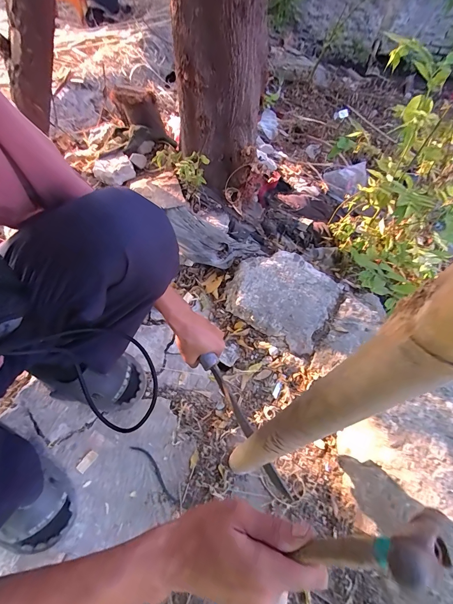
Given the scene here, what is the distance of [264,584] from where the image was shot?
23.1 cm

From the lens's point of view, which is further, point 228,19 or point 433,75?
point 433,75

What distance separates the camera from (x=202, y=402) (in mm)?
721

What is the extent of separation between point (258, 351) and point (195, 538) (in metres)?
0.54

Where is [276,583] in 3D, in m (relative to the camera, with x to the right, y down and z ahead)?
(0.039, 0.218, 0.230)

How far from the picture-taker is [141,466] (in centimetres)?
63.6

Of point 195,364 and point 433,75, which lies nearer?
point 195,364

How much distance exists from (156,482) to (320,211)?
1.21m

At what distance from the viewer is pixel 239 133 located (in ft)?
2.51

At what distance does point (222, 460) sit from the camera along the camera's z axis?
66.9cm

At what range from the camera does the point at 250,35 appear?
2.180 feet

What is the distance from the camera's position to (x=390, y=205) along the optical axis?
3.288ft

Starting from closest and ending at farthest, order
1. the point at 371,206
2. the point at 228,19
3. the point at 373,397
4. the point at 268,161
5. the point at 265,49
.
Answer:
the point at 373,397
the point at 228,19
the point at 265,49
the point at 371,206
the point at 268,161

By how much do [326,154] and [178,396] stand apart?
189.1cm

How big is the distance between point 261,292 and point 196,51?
0.55m

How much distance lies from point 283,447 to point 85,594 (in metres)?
0.25

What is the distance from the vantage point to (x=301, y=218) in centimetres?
114.2

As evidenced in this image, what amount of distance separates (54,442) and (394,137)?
259.6cm

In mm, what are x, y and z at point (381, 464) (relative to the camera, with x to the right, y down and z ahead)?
(327, 341, 625)

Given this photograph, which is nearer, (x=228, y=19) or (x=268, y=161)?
(x=228, y=19)

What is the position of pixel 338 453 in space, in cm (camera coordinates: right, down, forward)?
(25.9, 35.2, 68.8)

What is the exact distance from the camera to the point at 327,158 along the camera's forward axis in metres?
1.97

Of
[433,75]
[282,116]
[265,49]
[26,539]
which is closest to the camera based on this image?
[26,539]
